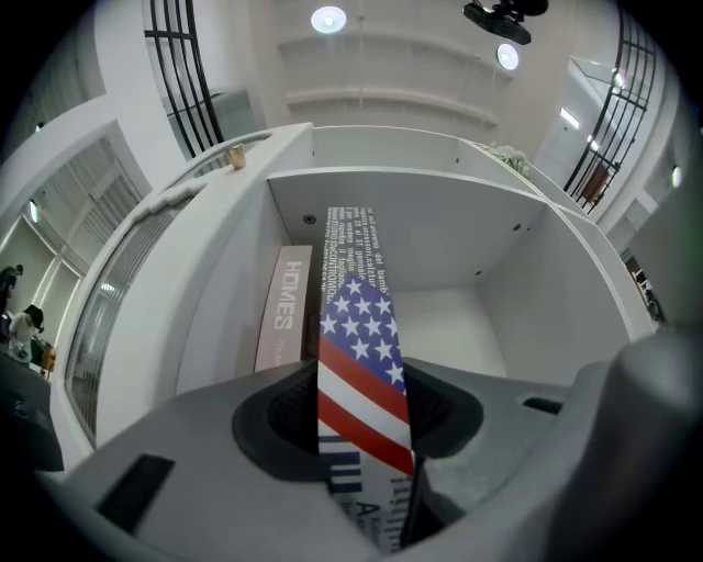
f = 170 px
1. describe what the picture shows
A fisheye wrist view of a gripper holding a printed, book-like item in front of an open white shelf compartment, in a bright room with white walls.
2. How far from the camera would you say the spot at (472,237) is?
The depth is 8.5 inches.
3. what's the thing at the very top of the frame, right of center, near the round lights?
a black ceiling-mounted fixture
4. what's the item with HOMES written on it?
It looks like a pinkish-brown book or book-shaped box standing upright.
